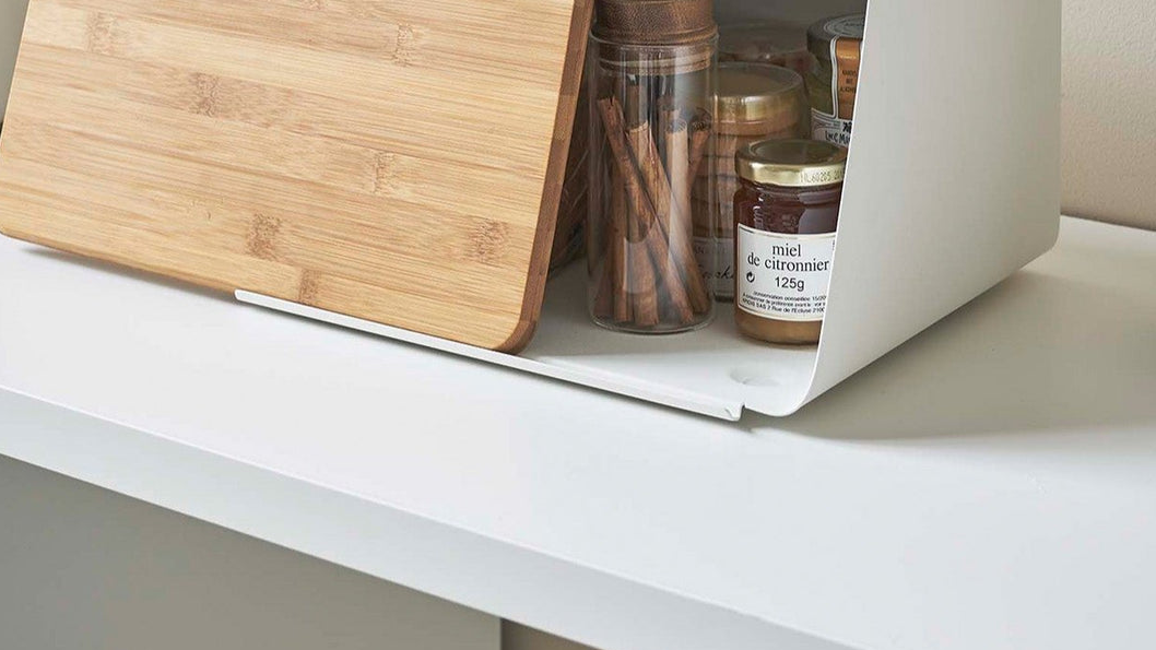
How far does the cinnamon stick at (647, 205) extend at its longest?
Approximately 4 inches.
What's the physical length of the honey jar at (735, 128)?
My estimate is 4 inches.
